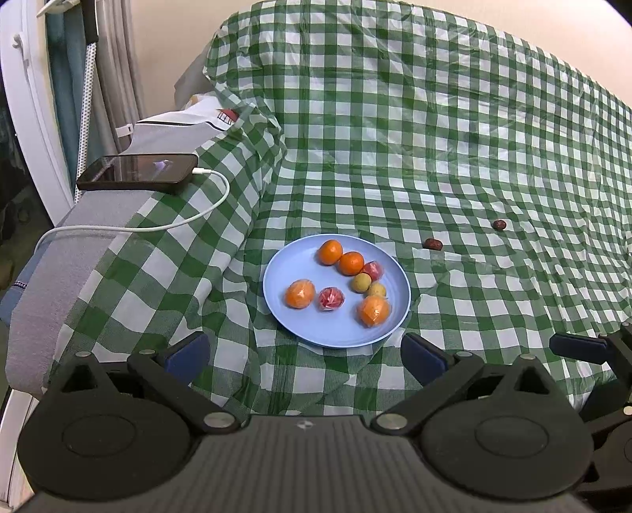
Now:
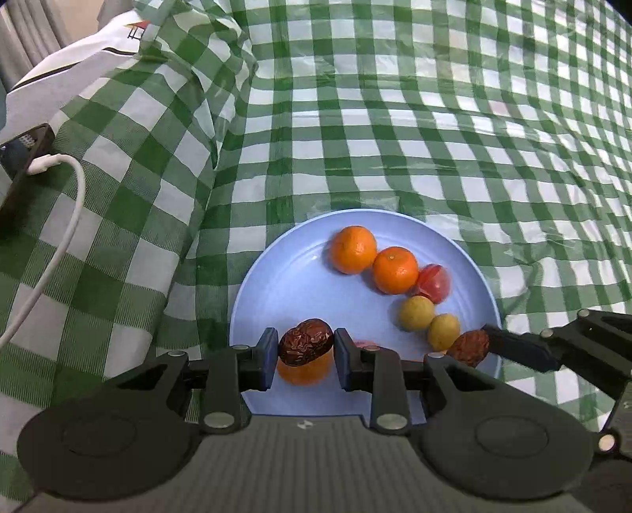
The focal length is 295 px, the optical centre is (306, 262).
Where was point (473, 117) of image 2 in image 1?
[421, 194]
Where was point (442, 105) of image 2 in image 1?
[402, 186]
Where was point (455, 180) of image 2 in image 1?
[398, 230]
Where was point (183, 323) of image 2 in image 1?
[236, 275]
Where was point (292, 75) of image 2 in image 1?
[307, 162]
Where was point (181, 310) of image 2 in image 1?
[236, 269]
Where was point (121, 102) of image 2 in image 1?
[222, 157]
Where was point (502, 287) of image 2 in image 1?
[418, 282]
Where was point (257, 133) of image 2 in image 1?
[282, 195]
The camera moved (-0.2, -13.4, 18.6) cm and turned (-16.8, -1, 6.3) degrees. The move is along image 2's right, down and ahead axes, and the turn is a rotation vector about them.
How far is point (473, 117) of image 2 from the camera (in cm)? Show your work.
In image 1: (421, 194)
Lens distortion: too large to triangulate
Depth ~ 32.8 cm
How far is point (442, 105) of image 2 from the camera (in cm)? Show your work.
In image 1: (402, 186)
Lens distortion: too large to triangulate
Depth ~ 34.6 cm
